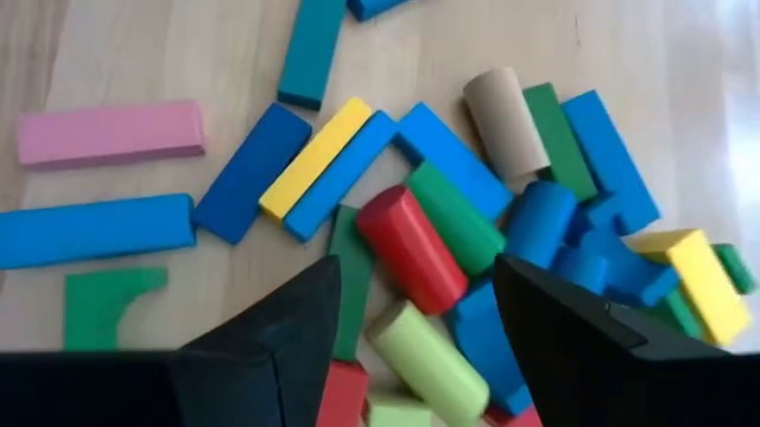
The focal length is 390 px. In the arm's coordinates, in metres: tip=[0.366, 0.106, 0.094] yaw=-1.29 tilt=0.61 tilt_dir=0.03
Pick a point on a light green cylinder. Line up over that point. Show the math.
Light green cylinder: pixel (429, 363)
Where the gripper would land: (370, 289)
Gap right in the image ≈ 0.026 m
Gap up in the image ≈ -0.035 m
Image right, in the arm's axes = (cos(yaw), sin(yaw)) = (cos(-1.29), sin(-1.29)) = (0.277, -0.961)
Image up, in the arm's axes = (-sin(yaw), cos(yaw)) = (0.961, 0.277)
Move = gap right × image right + gap up × image up = 0.026 × (0.277, -0.961) + (-0.035) × (0.961, 0.277) = (-0.026, -0.035) m
New position = tip + move = (0.366, 0.106) + (-0.026, -0.035) = (0.340, 0.071) m
Distance to move = √((-0.026)² + (-0.035)²) = 0.044 m
Lined up before moving (within 0.02 m)? 0.044 ≥ 0.02, so no
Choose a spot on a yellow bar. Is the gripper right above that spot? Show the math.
Yellow bar: pixel (316, 159)
Where the gripper would land: (370, 289)
Gap right in the image ≈ -0.029 m
Gap up in the image ≈ 0.061 m
Image right, in the arm's axes = (cos(yaw), sin(yaw)) = (cos(-1.29), sin(-1.29)) = (0.277, -0.961)
Image up, in the arm's axes = (-sin(yaw), cos(yaw)) = (0.961, 0.277)
Move = gap right × image right + gap up × image up = -0.029 × (0.277, -0.961) + 0.061 × (0.961, 0.277) = (0.051, 0.045) m
New position = tip + move = (0.366, 0.106) + (0.051, 0.045) = (0.417, 0.151) m
Distance to move = √(0.051² + 0.045²) = 0.068 m
Lined up (within 0.02 m)? 0.068 ≥ 0.02, so no
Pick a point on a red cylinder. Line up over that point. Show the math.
Red cylinder: pixel (413, 247)
Where the gripper would land: (370, 289)
Gap right in the image ≈ 0.017 m
Gap up in the image ≈ 0.018 m
Image right, in the arm's axes = (cos(yaw), sin(yaw)) = (cos(-1.29), sin(-1.29)) = (0.277, -0.961)
Image up, in the arm's axes = (-sin(yaw), cos(yaw)) = (0.961, 0.277)
Move = gap right × image right + gap up × image up = 0.017 × (0.277, -0.961) + 0.018 × (0.961, 0.277) = (0.022, -0.011) m
New position = tip + move = (0.366, 0.106) + (0.022, -0.011) = (0.388, 0.095) m
Distance to move = √(0.022² + (-0.011)²) = 0.025 m
Lined up before moving (within 0.02 m)? 0.025 ≥ 0.02, so no
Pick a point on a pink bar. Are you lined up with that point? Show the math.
Pink bar: pixel (109, 132)
Where the gripper would land: (370, 289)
Gap right in the image ≈ -0.125 m
Gap up in the image ≈ 0.071 m
Image right, in the arm's axes = (cos(yaw), sin(yaw)) = (cos(-1.29), sin(-1.29)) = (0.277, -0.961)
Image up, in the arm's axes = (-sin(yaw), cos(yaw)) = (0.961, 0.277)
Move = gap right × image right + gap up × image up = -0.125 × (0.277, -0.961) + 0.071 × (0.961, 0.277) = (0.034, 0.140) m
New position = tip + move = (0.366, 0.106) + (0.034, 0.140) = (0.400, 0.246) m
Distance to move = √(0.034² + 0.140²) = 0.144 m
Lined up (within 0.02 m)? 0.144 ≥ 0.02, so no
